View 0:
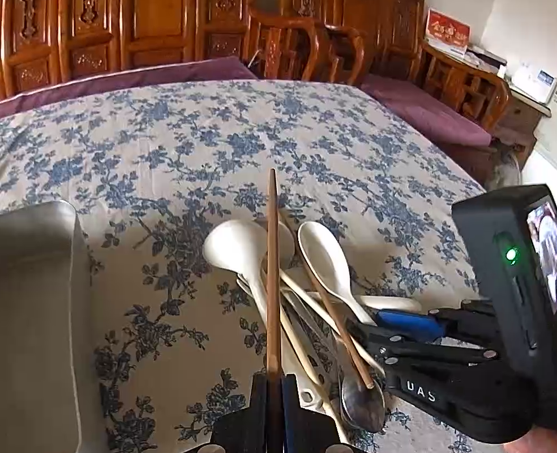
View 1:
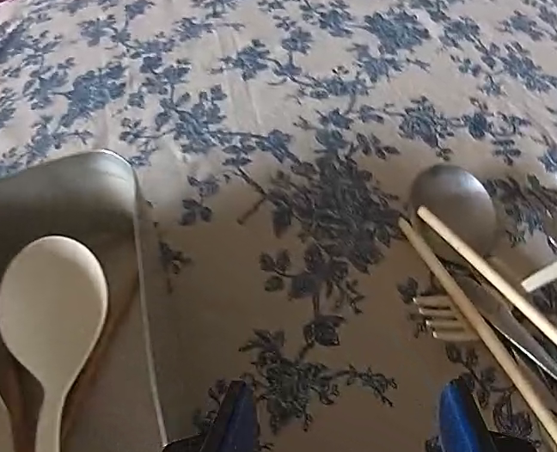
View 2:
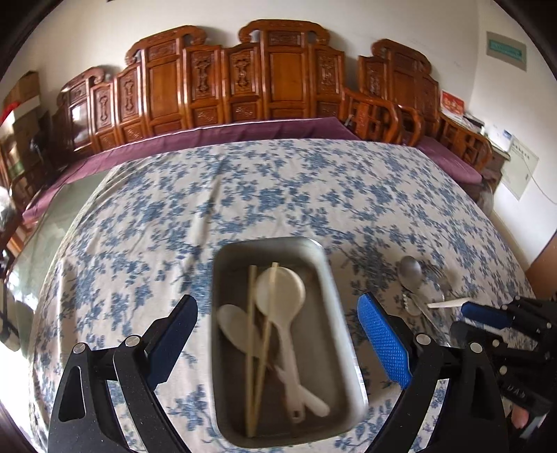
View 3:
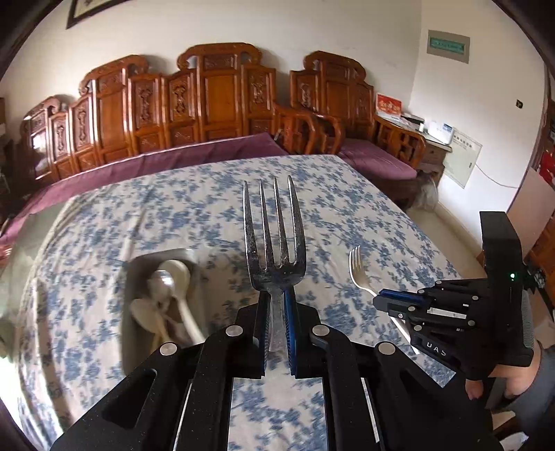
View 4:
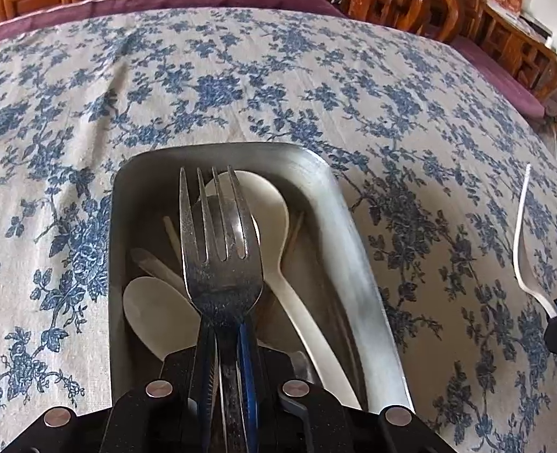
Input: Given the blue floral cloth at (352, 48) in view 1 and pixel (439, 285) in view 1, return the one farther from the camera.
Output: blue floral cloth at (352, 48) in view 1
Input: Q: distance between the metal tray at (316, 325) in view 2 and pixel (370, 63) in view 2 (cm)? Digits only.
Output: 146.2
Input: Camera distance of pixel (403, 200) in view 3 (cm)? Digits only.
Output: 121.5
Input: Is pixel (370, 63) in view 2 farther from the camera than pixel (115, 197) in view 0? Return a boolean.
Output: True
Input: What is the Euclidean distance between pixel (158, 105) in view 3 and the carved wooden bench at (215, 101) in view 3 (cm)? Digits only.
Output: 35.5
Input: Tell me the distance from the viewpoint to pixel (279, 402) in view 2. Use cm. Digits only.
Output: 16.7
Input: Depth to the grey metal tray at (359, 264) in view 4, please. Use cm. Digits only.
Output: 16.4
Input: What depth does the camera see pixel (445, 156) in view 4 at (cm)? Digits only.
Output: 32.7
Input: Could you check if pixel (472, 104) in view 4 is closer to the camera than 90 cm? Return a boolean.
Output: True
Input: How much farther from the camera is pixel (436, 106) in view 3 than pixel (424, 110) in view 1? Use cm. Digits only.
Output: 89.5
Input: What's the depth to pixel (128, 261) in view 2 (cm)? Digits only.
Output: 27.9
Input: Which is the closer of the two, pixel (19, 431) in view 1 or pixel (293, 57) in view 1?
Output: pixel (19, 431) in view 1
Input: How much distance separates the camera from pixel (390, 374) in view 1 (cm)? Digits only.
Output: 20.2
